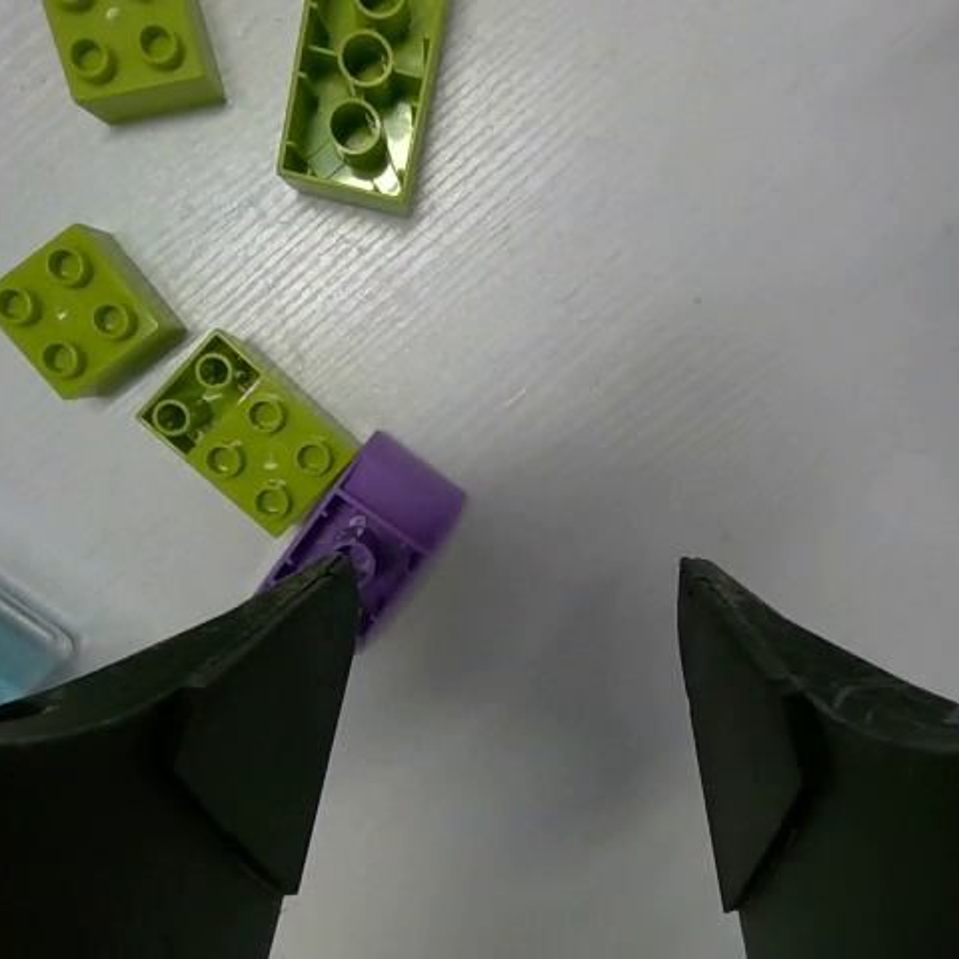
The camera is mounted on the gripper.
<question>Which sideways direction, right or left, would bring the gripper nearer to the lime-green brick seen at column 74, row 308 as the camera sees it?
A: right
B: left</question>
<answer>B</answer>
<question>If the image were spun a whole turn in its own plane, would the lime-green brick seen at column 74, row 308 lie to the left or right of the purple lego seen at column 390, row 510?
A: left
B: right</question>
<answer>A</answer>
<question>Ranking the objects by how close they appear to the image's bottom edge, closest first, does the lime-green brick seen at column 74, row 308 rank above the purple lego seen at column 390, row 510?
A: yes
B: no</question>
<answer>B</answer>
